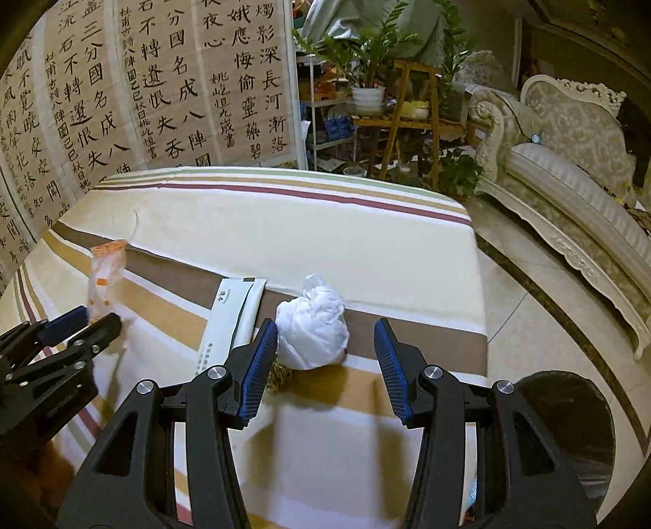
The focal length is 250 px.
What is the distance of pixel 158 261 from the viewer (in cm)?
19.9

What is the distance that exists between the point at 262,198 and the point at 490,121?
1.407 m

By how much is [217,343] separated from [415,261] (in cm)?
15.3

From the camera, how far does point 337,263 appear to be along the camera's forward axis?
0.623ft

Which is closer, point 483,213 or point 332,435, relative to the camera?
point 332,435

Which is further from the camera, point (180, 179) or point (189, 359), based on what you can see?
point (180, 179)

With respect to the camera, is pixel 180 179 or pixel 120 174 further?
pixel 120 174

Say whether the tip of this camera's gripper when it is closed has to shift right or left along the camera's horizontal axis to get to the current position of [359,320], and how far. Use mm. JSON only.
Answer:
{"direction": "right", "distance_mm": 20}

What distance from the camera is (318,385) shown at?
127mm

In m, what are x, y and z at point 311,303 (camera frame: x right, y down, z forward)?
(-0.007, 0.020, 0.125)

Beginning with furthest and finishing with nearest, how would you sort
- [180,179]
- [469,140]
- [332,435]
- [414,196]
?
[469,140] > [180,179] > [414,196] > [332,435]

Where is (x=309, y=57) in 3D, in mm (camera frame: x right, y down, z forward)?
(-75, -877, 803)

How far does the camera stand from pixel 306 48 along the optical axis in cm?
66.0

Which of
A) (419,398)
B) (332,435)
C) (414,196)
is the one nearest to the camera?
(419,398)

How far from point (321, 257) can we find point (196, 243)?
0.120 meters

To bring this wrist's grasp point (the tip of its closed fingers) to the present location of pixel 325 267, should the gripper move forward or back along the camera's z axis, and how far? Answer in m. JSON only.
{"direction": "forward", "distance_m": 0.058}

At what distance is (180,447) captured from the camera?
0.096 m

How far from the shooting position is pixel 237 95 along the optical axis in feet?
2.326

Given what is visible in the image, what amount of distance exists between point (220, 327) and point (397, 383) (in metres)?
0.114

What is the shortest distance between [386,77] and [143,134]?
106.1 centimetres

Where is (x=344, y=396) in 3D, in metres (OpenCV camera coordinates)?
(0.010, 0.071, 0.121)

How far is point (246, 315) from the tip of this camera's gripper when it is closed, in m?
0.057

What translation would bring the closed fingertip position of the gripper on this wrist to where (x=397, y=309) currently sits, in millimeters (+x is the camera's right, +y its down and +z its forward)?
(45, -7, 29)

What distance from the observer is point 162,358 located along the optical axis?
135mm

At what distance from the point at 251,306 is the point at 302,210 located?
116 millimetres

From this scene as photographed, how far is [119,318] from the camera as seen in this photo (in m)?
0.132

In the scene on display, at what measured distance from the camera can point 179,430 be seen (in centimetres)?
10.3
